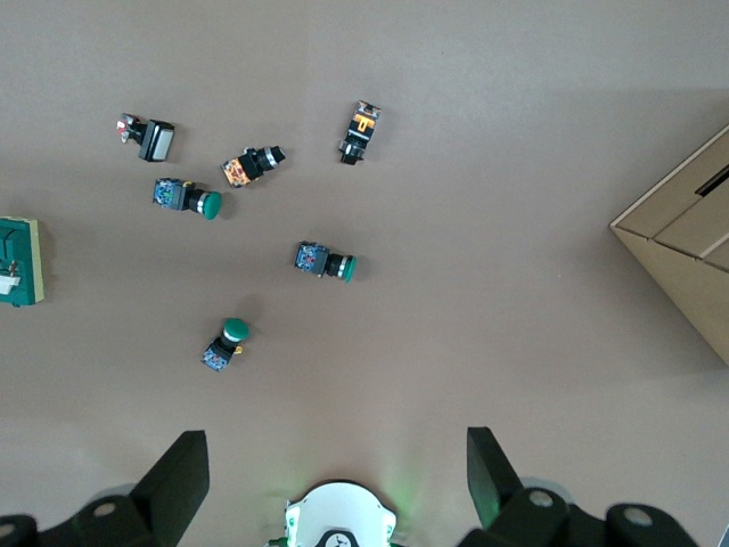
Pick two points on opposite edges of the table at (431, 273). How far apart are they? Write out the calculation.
Real size ≈ 86.1 cm
Opposite edges: (46, 273), (647, 273)
Size in pixels = 647 − 46 = 601 px
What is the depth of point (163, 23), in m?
0.53
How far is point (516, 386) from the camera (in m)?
0.68
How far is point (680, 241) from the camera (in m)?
0.47
